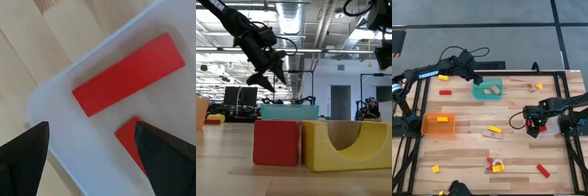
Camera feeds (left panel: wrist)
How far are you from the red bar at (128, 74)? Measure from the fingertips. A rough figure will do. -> 6 centimeters
